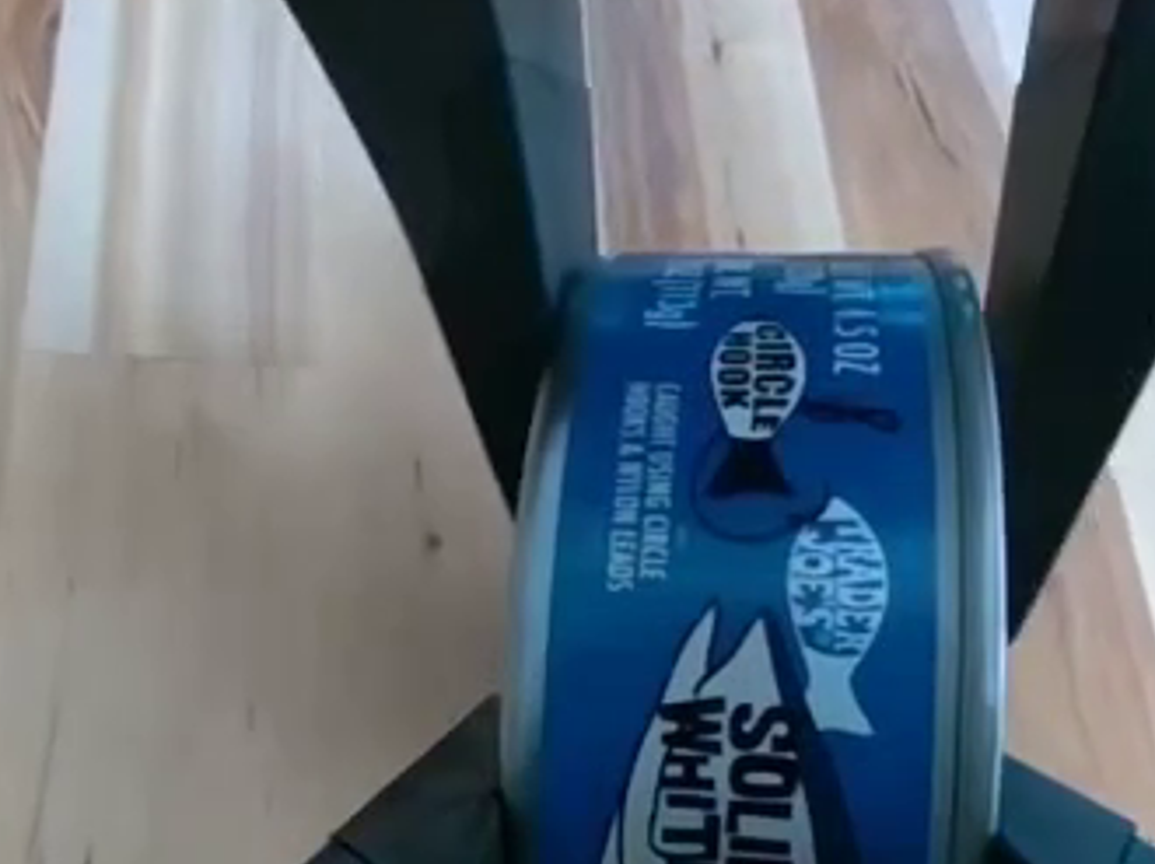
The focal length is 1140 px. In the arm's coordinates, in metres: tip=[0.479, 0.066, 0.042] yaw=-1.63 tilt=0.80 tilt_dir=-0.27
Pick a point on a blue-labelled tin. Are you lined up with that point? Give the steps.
Blue-labelled tin: at (764, 669)
Going straight down, the gripper lands at: (722, 745)
Offset right in the image ≈ -0.007 m, after correcting for the viewing angle (in raw pixels, the point is right of the landing spot)
Offset up in the image ≈ -0.003 m
Image right, in the arm's axes = (cos(yaw), sin(yaw)) = (cos(-1.63), sin(-1.63)) = (-0.059, -0.998)
Image up, in the arm's axes = (-sin(yaw), cos(yaw)) = (0.998, -0.059)
Move = offset right · image right + offset up · image up = -0.007 · (-0.059, -0.998) + (-0.003) · (0.998, -0.059) = (-0.003, 0.007) m
Target = tip + move = (0.479, 0.066) + (-0.003, 0.007) = (0.476, 0.073) m
Distance to move = √((-0.003)² + 0.007²) = 0.008 m
Lined up (within 0.02 m)? 0.008 < 0.02, so yes
